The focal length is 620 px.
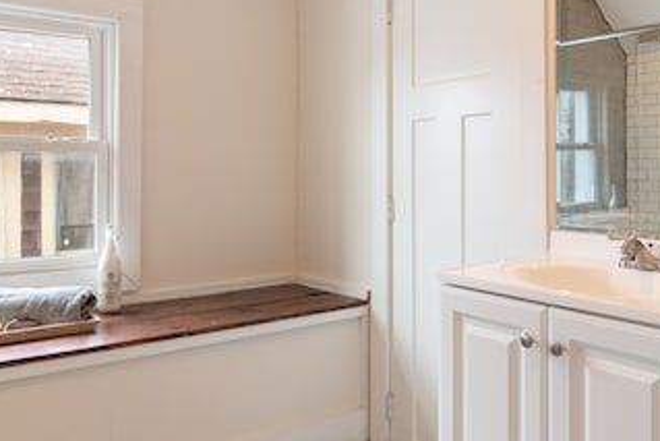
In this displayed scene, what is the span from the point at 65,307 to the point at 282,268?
1.05 m

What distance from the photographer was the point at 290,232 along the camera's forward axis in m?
2.95

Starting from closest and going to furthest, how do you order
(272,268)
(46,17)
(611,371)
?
(611,371) < (46,17) < (272,268)

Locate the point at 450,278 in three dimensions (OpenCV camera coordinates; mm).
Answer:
(299, 140, 1523)

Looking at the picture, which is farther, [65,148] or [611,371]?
[65,148]

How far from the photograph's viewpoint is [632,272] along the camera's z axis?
5.19ft

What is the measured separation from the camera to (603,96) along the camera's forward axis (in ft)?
5.67

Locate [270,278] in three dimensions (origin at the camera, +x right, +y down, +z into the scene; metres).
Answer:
(-0.27, 0.26, 2.89)

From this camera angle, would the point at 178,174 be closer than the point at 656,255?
No

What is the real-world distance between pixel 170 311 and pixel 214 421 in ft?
1.46

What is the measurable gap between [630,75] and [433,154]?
750mm

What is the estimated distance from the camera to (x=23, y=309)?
209 centimetres

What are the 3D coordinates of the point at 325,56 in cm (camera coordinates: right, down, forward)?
(-1, -73, 273)

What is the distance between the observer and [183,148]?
260cm

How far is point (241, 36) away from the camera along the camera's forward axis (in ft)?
8.96

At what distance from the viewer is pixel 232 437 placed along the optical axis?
2257 millimetres

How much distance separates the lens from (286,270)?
116 inches

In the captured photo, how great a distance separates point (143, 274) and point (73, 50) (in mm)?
912

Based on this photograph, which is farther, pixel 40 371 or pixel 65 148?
pixel 65 148

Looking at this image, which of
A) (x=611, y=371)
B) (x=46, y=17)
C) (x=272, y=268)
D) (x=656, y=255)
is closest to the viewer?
(x=611, y=371)

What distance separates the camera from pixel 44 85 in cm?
235

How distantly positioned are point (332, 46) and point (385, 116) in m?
0.50

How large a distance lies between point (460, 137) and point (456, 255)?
16.5 inches
